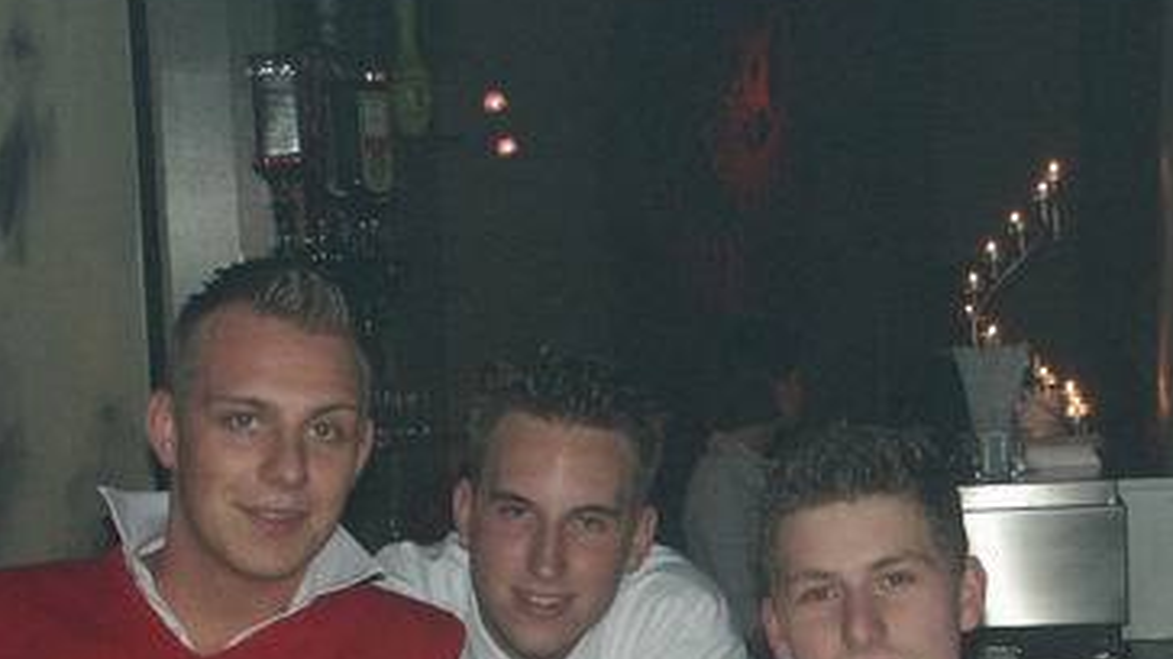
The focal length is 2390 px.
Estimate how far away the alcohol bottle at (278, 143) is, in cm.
390.0
